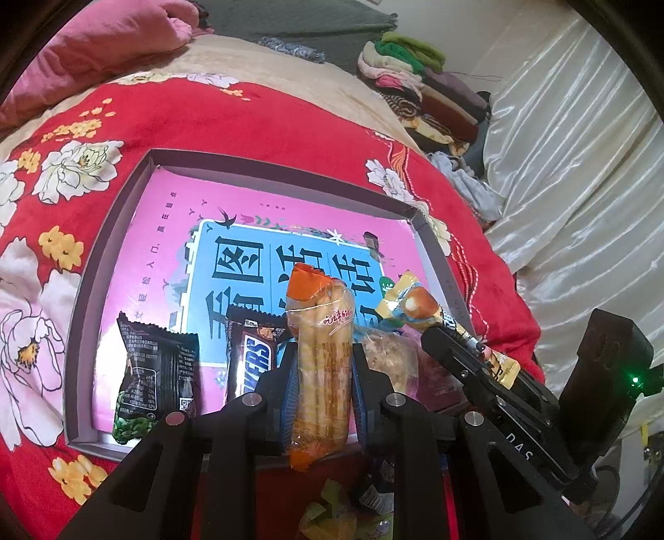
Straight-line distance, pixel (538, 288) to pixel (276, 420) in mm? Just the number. 1637
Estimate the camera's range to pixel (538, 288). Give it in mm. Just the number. 1123
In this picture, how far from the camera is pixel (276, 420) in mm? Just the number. 71
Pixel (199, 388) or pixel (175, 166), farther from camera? pixel (175, 166)
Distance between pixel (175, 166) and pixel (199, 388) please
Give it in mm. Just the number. 186
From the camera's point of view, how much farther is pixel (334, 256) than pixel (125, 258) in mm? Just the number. 87
